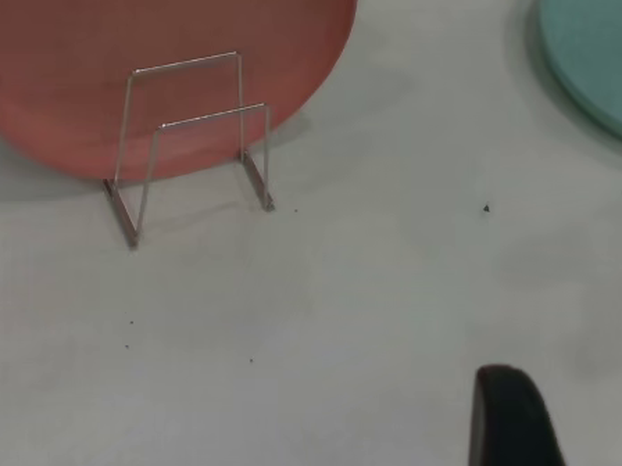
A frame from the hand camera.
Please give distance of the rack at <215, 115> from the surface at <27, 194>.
0.117m.

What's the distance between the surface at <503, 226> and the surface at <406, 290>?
0.083m.

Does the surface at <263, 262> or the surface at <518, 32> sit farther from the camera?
The surface at <518, 32>.

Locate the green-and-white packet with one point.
Not in this picture.

